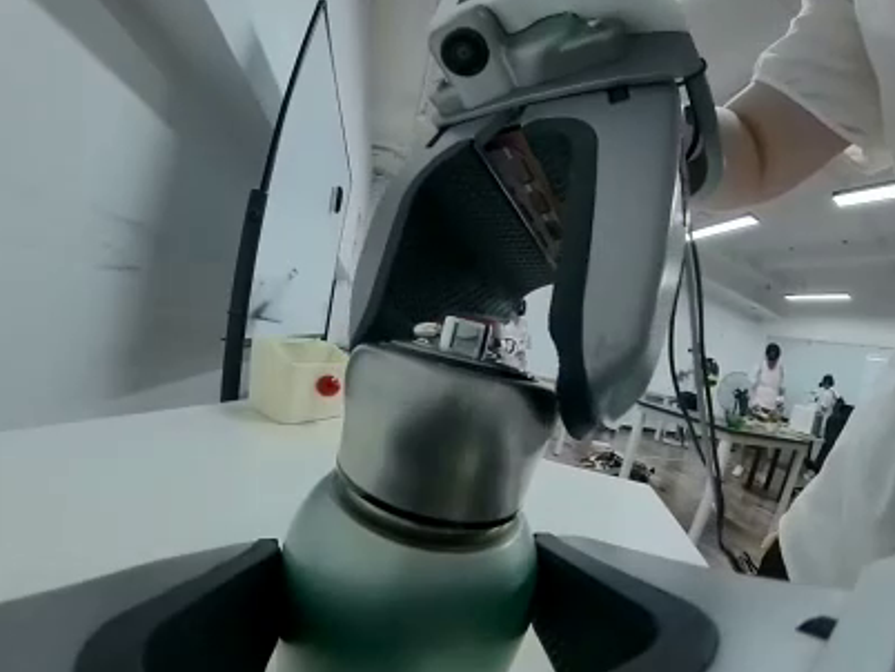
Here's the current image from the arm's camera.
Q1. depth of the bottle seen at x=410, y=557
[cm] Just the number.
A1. 7.3

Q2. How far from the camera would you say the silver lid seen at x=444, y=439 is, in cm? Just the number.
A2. 7.1

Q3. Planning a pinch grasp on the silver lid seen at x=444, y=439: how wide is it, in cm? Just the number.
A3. 4.9

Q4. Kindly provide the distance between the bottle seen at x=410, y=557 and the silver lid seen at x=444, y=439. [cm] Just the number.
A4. 3.0

